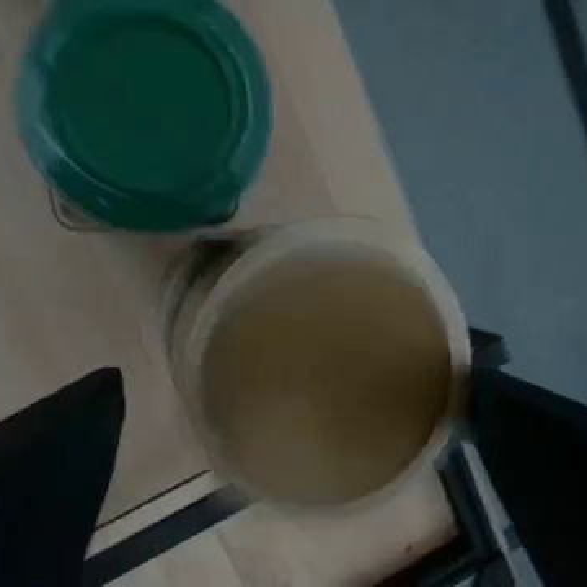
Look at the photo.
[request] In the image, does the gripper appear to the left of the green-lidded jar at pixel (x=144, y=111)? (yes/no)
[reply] no
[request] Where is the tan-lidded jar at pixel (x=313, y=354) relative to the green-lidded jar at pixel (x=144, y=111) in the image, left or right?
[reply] right
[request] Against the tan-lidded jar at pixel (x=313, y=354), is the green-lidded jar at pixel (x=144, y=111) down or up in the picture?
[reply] up
